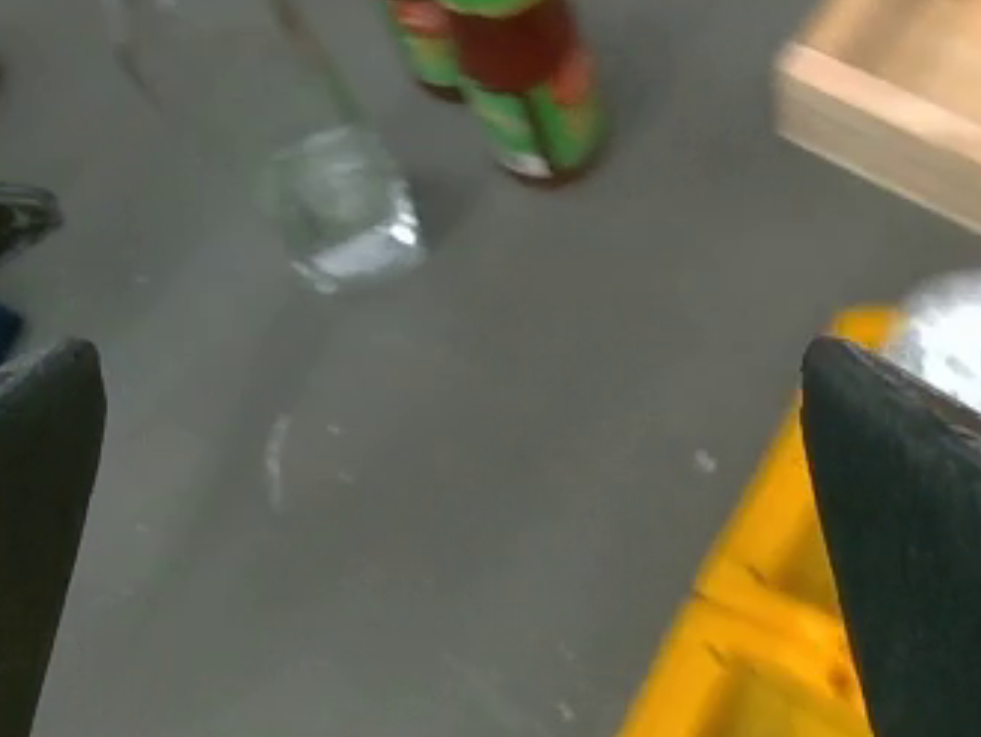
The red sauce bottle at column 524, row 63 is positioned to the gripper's right.
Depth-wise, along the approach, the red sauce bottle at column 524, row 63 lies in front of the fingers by 0.247 m.
